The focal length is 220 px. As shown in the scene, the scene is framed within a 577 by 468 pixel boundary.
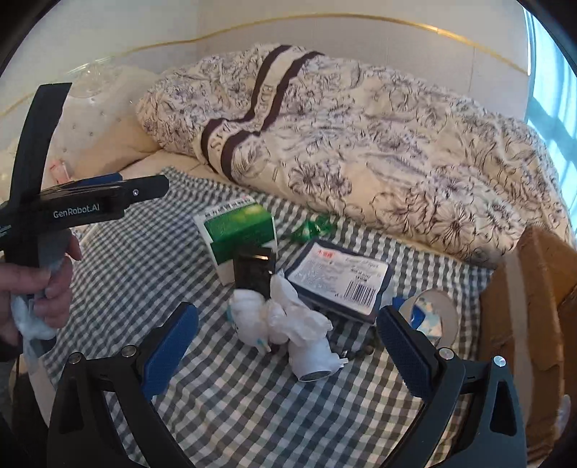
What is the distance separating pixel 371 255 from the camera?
0.326 meters

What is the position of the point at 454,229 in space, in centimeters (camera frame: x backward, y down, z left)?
(-29.1, -2.1, -27.3)

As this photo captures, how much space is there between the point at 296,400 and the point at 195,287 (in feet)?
0.670

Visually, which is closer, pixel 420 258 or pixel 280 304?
pixel 280 304

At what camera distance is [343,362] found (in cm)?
20.3

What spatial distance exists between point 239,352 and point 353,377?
0.130 meters

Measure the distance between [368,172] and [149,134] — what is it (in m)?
0.816

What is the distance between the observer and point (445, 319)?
21.6 centimetres

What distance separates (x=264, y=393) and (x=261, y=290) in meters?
0.118

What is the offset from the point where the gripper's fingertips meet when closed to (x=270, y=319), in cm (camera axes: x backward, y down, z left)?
(-7.6, 3.8, 1.8)

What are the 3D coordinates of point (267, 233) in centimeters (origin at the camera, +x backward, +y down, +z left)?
(-28.6, -1.1, 2.6)

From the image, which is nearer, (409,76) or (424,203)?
(424,203)

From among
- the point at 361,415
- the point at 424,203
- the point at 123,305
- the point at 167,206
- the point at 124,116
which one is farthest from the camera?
the point at 124,116

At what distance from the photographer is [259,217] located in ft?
0.917

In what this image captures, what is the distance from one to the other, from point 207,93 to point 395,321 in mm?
866

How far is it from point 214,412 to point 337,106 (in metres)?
0.702

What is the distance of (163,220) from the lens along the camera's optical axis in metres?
0.410

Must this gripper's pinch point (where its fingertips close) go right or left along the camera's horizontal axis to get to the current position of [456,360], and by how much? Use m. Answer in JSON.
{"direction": "right", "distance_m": 0.062}

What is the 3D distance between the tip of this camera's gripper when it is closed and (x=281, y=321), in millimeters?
78

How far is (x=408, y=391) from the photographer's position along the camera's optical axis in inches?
7.01

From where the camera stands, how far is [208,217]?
0.285m

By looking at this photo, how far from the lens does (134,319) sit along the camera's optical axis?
9.75 inches

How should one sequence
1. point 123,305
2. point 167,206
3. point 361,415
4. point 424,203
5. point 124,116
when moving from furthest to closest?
point 124,116, point 167,206, point 424,203, point 123,305, point 361,415

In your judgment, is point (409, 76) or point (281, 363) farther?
point (409, 76)

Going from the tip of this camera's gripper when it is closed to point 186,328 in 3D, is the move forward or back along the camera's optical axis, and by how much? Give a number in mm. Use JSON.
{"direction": "back", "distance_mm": 37}

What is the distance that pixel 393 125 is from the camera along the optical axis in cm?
44.9

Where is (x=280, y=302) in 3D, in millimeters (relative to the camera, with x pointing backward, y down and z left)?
(-222, 62, 8)
